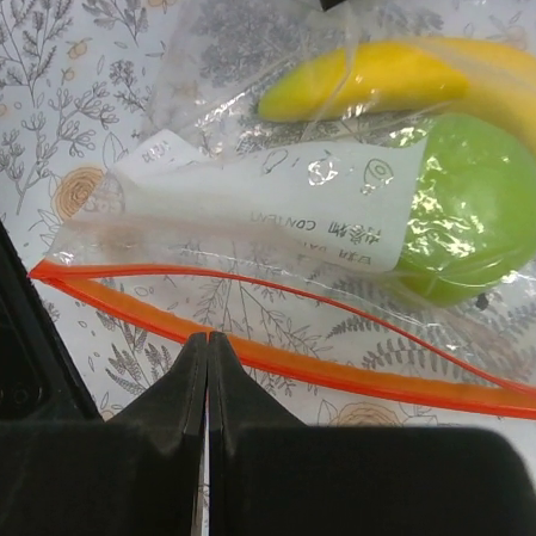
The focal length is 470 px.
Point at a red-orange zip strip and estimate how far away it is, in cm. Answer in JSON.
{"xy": [516, 399], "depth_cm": 21.6}
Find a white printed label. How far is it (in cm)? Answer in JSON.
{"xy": [338, 196], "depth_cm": 16.5}
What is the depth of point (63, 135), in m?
0.306
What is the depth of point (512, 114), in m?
0.199
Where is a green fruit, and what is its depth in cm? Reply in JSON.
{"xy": [481, 220], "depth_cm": 16.5}
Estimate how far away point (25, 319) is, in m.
0.287
